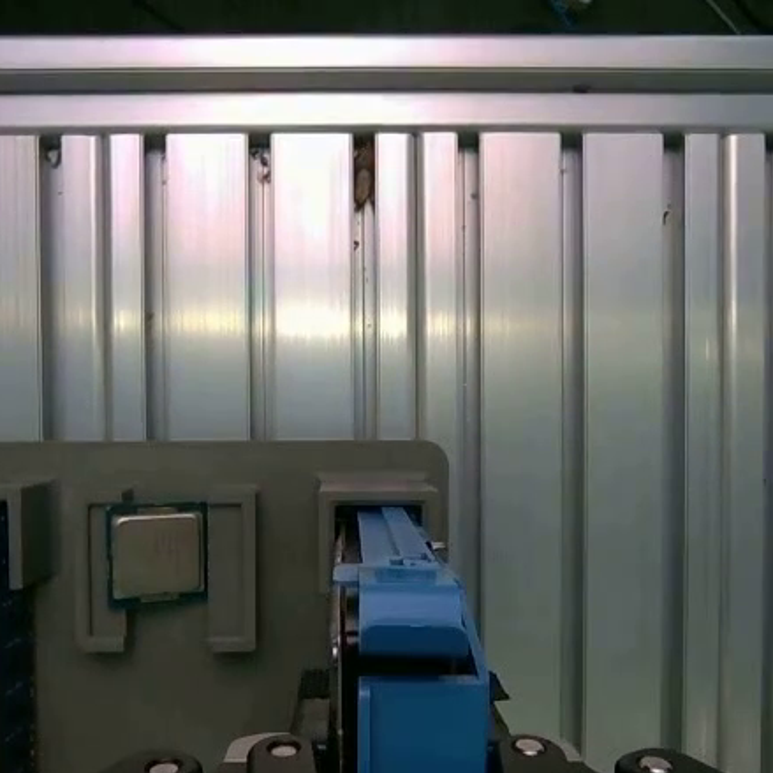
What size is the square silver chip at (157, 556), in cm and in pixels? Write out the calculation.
Actual span ~ 3.3 cm
Edge pixels: (157, 507), (157, 599)
Apparent span = 599 - 507 = 92 px
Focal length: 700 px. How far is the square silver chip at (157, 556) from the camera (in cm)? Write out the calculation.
Depth = focal length * actual span / apparent span = 700 * 3.3 / 92 = 25.1 cm
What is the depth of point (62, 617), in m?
0.26
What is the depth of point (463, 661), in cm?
11.7
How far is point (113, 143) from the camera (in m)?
0.27
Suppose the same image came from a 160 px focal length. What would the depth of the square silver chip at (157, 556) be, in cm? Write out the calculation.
Depth = focal length * actual span / apparent span = 160 * 3.3 / 92 = 5.7 cm
